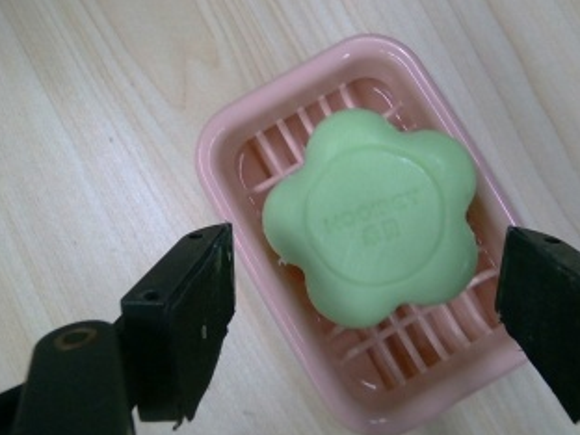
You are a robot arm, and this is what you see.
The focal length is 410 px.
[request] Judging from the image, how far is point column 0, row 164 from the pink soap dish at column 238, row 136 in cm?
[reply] ~11.3 cm.
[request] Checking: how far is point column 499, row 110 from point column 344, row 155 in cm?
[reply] ~8.8 cm.
